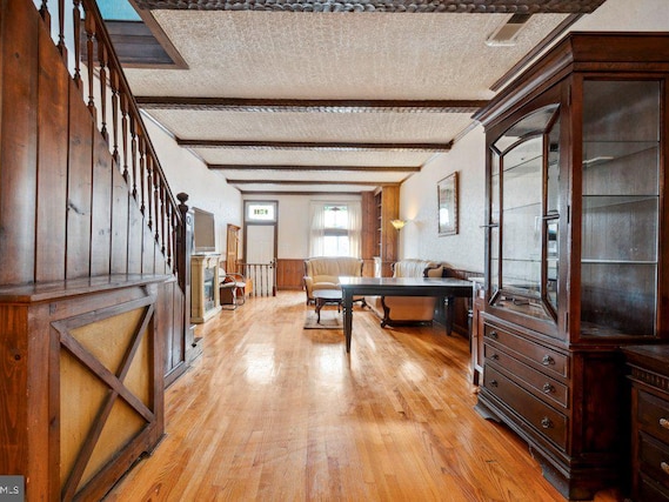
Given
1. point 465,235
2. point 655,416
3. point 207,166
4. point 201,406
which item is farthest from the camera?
point 207,166

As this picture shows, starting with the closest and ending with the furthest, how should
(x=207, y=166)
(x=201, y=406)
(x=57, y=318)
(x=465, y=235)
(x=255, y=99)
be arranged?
(x=57, y=318)
(x=201, y=406)
(x=255, y=99)
(x=465, y=235)
(x=207, y=166)

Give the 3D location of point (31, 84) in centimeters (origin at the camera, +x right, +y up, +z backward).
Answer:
(-129, 71, -137)

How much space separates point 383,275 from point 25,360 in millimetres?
7276

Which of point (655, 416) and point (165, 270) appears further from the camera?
point (165, 270)

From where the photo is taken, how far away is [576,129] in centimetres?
164

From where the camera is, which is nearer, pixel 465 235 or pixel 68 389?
pixel 68 389

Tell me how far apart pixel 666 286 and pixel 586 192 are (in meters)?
0.55

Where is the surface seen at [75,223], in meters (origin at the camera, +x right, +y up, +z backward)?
(-1.28, 0.13, -1.61)

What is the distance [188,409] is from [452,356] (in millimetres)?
2597

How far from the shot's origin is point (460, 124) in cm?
429

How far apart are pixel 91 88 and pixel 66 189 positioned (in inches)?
24.1

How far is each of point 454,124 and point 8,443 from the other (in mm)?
4664

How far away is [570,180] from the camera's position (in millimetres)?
1645

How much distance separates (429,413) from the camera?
7.65 ft

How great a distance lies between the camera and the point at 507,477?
1707 mm

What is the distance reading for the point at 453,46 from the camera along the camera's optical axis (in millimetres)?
2636

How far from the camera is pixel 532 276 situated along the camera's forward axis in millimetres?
1997

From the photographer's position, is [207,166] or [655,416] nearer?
[655,416]

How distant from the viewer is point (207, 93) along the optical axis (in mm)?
3418

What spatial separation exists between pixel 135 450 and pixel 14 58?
181 cm

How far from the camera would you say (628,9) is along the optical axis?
2012 millimetres

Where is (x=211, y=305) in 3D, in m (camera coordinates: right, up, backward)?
(-2.03, -0.89, -5.44)
